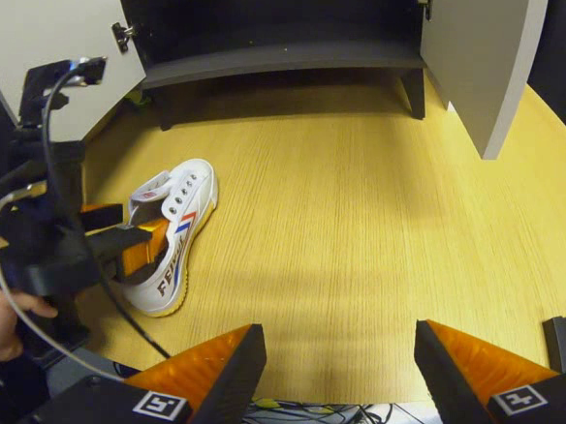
| the point at (168, 279) vs the point at (366, 63) closest | The point at (168, 279) |
| the point at (521, 143) distance from the point at (168, 279) | 21.5 in |
| the point at (342, 320) camera distance | 11.2 in |
| depth of the point at (521, 143) | 14.8 in |
| the point at (289, 176) distance from lens | 16.6 in |
